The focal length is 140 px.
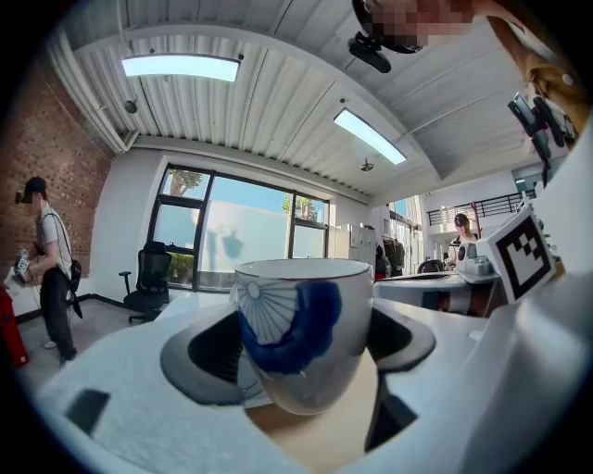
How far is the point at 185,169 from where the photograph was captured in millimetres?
2061

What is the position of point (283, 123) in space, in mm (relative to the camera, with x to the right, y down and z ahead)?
(-188, -1510, 1591)

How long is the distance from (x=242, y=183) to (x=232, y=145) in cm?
73.3

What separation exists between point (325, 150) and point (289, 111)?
86.8 centimetres

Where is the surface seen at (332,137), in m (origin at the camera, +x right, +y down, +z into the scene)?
(0.498, -1.424, 1.763)

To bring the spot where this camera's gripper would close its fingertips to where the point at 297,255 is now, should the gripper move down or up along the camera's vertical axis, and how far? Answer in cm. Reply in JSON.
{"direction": "down", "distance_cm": 38.0}

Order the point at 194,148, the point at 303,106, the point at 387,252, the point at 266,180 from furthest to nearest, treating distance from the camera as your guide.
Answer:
the point at 387,252
the point at 266,180
the point at 194,148
the point at 303,106

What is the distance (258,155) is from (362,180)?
7.123 feet

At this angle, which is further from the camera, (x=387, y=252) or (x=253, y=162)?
(x=387, y=252)

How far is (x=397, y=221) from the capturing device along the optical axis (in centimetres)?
455.1

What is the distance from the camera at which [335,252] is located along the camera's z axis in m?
2.855

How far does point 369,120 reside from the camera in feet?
4.433

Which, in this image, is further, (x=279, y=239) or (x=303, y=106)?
(x=279, y=239)

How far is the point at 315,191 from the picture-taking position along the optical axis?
115.49 inches

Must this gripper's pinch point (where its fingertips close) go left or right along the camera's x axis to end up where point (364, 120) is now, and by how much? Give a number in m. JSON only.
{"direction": "right", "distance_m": 0.662}

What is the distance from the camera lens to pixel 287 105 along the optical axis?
1.304m

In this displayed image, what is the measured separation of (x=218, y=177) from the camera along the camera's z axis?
2.335 metres

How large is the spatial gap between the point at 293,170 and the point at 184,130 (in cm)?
202.6

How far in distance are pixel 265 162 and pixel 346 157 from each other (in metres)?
1.421

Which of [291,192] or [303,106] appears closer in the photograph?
[303,106]

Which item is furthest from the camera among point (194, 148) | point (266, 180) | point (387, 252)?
point (387, 252)

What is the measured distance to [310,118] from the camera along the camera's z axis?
148.6cm

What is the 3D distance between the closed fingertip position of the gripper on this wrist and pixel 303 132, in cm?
222.3

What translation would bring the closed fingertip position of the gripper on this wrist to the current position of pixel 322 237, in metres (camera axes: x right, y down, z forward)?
(0.566, 0.001, 3.061)

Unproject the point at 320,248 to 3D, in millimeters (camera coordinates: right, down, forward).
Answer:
(500, 304, 3106)

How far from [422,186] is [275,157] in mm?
2911

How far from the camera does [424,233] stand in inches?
209.14
